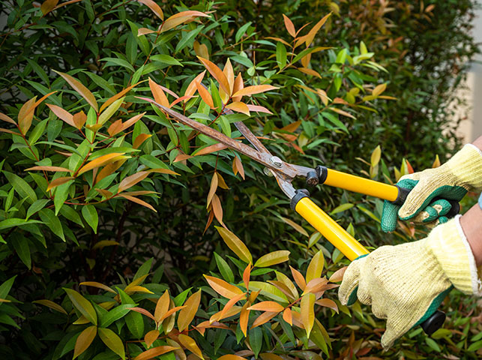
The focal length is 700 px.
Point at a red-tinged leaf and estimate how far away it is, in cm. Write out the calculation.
Pixel: (181, 19)
Endpoints: (162, 25), (206, 13)
Apparent size = √((206 - 162)² + (25 - 13)²) = 46 px
True size ≈ 7.0 cm
Depth = focal length · true size / apparent size = 700 · 7.0 / 46 = 106.5 cm
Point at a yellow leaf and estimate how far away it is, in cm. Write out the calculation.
Pixel: (308, 312)
Endpoints: (307, 337), (308, 294)
Apparent size = √((308 - 307)² + (337 - 294)²) = 43 px
True size ≈ 5.8 cm
Depth = focal length · true size / apparent size = 700 · 5.8 / 43 = 94.4 cm
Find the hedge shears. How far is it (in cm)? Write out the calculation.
Pixel: (302, 194)
Endpoints: (142, 97), (444, 313)
Apparent size = √((444 - 142)² + (313 - 97)²) = 371 px
True size ≈ 59.0 cm
Depth = focal length · true size / apparent size = 700 · 59.0 / 371 = 111.3 cm
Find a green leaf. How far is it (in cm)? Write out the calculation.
Pixel: (82, 305)
Endpoints: (64, 287), (97, 324)
Apparent size = √((97 - 64)² + (324 - 287)²) = 50 px
True size ≈ 6.8 cm
Depth = focal length · true size / apparent size = 700 · 6.8 / 50 = 95.2 cm
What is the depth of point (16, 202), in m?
0.935
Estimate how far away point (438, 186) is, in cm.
114.5
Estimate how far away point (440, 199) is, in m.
1.185
